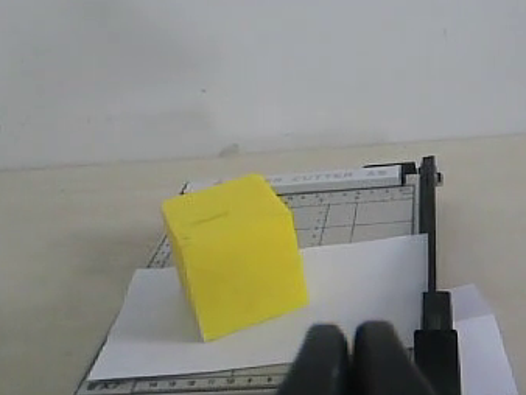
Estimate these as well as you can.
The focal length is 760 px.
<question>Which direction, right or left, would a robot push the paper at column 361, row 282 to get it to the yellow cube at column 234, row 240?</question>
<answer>left</answer>
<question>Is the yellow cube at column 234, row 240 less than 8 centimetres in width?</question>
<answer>yes</answer>
